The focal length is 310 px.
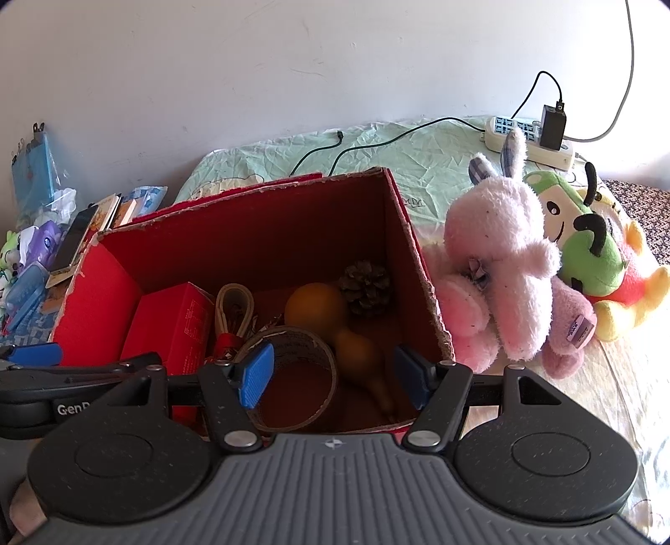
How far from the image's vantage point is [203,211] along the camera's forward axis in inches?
9.88

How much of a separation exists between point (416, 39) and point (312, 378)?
22.19 inches

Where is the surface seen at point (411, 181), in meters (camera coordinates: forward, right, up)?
(0.435, 0.114, 0.132)

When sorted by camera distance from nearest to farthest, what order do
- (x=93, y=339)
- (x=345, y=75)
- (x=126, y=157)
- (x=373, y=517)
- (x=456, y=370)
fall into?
1. (x=373, y=517)
2. (x=456, y=370)
3. (x=93, y=339)
4. (x=345, y=75)
5. (x=126, y=157)

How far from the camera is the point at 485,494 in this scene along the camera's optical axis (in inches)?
1.45

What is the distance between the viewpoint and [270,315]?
1.044 ft

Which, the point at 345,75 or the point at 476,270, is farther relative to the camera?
the point at 345,75

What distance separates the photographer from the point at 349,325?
29.1 centimetres

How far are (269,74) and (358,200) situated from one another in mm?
416

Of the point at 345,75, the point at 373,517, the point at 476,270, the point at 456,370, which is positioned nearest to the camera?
the point at 373,517

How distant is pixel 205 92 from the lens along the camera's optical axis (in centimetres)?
51.2

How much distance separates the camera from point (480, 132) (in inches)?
19.91

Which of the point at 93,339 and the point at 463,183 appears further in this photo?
the point at 463,183

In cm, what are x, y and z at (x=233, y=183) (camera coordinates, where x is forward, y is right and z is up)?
(50.5, -17.3, 15.2)

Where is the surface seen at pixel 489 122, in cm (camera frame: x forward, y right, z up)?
(46.5, 28.0, 26.9)

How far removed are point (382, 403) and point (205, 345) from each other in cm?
17.7

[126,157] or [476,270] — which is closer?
[476,270]

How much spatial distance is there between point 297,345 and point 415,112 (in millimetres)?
518

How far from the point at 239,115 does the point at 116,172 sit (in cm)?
38.0

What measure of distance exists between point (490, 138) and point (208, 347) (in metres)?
0.523

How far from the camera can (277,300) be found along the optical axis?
328 millimetres

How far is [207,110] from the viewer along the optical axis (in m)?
0.541

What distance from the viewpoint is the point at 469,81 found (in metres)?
0.487
